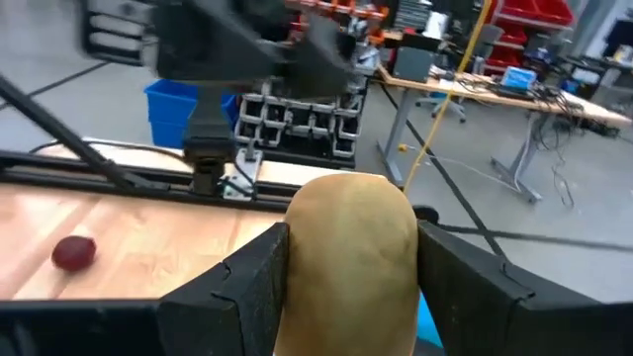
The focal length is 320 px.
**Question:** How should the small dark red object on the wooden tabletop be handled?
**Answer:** It should be grasped gently around its sides, as it is small and rounded and might roll or bruise.

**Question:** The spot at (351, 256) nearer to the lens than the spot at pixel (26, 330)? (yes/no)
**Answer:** No.

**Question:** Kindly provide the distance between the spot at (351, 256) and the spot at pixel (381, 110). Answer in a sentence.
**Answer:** I'd say 3.73 m.

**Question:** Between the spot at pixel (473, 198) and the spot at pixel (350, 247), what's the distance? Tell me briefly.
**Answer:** About 2.58 m, straight-line.

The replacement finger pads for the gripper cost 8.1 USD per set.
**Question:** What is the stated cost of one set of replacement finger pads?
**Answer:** 8.1 USD

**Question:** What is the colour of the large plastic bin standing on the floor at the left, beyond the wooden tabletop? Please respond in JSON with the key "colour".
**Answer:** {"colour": "blue"}

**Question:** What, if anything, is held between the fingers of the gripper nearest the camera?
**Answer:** A brownish, rounded object

